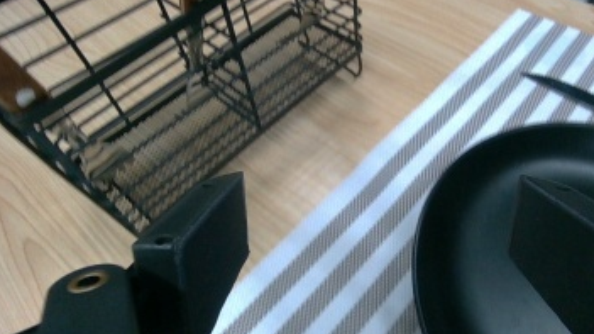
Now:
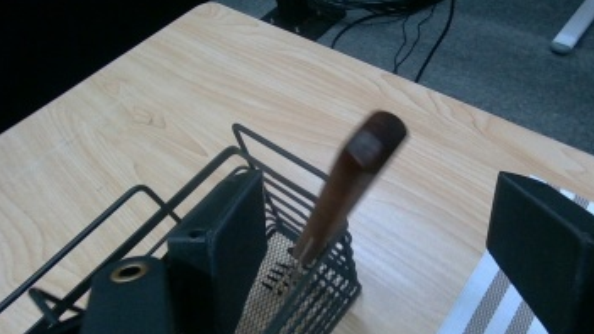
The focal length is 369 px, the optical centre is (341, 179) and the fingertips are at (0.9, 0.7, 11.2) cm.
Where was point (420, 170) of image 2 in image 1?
[419, 2]
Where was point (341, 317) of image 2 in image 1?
[326, 79]
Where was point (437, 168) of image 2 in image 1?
[436, 2]
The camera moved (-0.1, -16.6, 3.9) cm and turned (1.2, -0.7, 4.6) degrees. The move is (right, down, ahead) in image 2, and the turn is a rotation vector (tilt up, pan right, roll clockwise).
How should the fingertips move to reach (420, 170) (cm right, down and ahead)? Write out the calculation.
Match in image 1: (419, 2)
Lens distortion: small
With the camera's turn undone = (419, 2) rotated by (-1.2, 0.7, -4.6) degrees = (409, 5)
Parallax in y = 5 - 170 = -165 px
Pixels from centre = 5 - 179 = -174 px
Depth = (focal length · move down - pixels from centre · move ahead) / parallax = (369 · (-16.6) - (-174) · 3.9) / (-165) = (-6125.4 - (-678.6)) / (-165) = -5446.8 / (-165) = 33.0 cm
Right of the camera = (x - centre x) · depth / focal length = (420 - 341) · 33.0 / 369 = 7.1 cm
Down from the camera = (y - centre y) · depth / focal length = (170 - 179) · 33.0 / 369 = -0.8 cm
From the fingertips = (right, down, depth) - fingertips = (7.1, -0.8, 33.0) - (0.9, 0.7, 11.2) = (6.2, -1.5, 21.8) cm
Is that point where the fingertips would close? no
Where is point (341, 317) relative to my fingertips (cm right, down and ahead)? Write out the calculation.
Match in image 1: (326, 79)
Lens distortion: small
With the camera's turn undone = (326, 79) rotated by (-1.2, 0.7, -4.6) degrees = (323, 89)
Parallax in y = 89 - 317 = -228 px
Pixels from centre = 89 - 179 = -90 px
Depth = (focal length · move down - pixels from centre · move ahead) / parallax = (369 · (-16.6) - (-90) · 3.9) / (-228) = (-6125.4 - (-351)) / (-228) = -5774.4 / (-228) = 25.3 cm
Right of the camera = (x - centre x) · depth / focal length = (341 - 341) · 25.3 / 369 = 0.0 cm
Down from the camera = (y - centre y) · depth / focal length = (317 - 179) · 25.3 / 369 = 9.5 cm
From the fingertips = (right, down, depth) - fingertips = (0.0, 9.5, 25.3) - (0.9, 0.7, 11.2) = (-0.9, 8.8, 14.1) cm
Is that point where the fingertips would close? no
